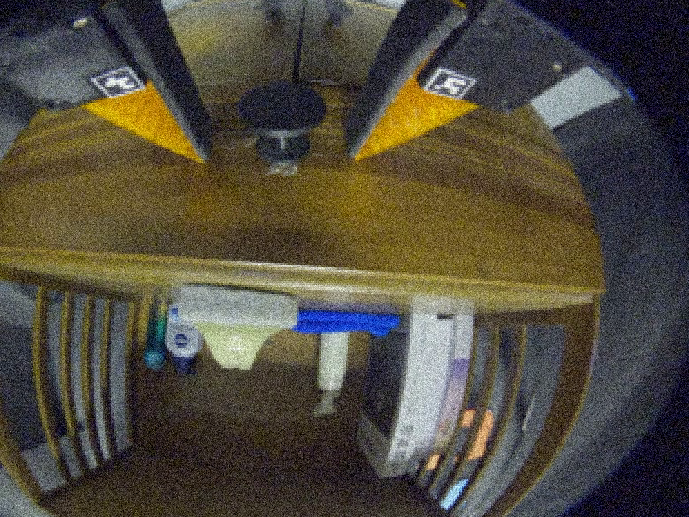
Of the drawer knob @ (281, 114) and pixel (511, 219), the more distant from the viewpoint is pixel (511, 219).
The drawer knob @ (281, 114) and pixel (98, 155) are 131 mm apart.
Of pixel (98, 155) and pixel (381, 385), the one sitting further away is pixel (381, 385).
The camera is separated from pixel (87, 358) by 239 mm.
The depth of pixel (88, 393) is 223 mm.
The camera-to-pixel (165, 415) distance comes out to 366 mm.
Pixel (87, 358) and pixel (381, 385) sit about 432 mm from each other.
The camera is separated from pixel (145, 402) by 360 mm.
